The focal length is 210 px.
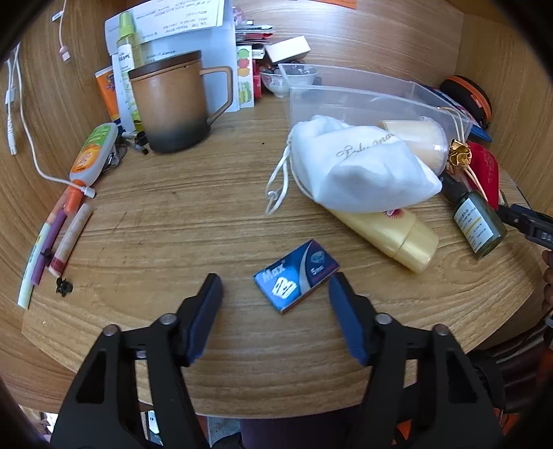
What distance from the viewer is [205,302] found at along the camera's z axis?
0.09 m

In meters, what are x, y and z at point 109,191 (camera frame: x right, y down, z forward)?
(-0.193, -0.037, 0.188)

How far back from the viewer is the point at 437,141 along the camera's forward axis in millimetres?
150

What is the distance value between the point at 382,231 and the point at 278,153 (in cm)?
14.1

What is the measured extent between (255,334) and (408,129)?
0.700 ft

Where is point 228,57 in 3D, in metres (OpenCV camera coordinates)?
(-0.071, -0.246, 0.237)

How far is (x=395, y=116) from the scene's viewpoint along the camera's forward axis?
0.615 feet

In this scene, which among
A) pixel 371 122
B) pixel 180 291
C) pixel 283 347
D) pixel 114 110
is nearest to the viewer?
pixel 283 347

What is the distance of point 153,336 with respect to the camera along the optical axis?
6.1cm

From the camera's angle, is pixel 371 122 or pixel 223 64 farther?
pixel 223 64

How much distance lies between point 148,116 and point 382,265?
267 mm

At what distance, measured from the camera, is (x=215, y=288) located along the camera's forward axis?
0.350ft

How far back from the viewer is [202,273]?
0.13 metres

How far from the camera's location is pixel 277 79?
0.29 meters

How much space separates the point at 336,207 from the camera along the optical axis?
10.6 cm

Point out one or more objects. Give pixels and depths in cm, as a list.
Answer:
- desk (207, 221): 15.9 cm
- blue Max staple box (297, 275): 12.3 cm

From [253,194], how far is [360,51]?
1.403ft

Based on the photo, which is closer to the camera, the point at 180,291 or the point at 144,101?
the point at 180,291
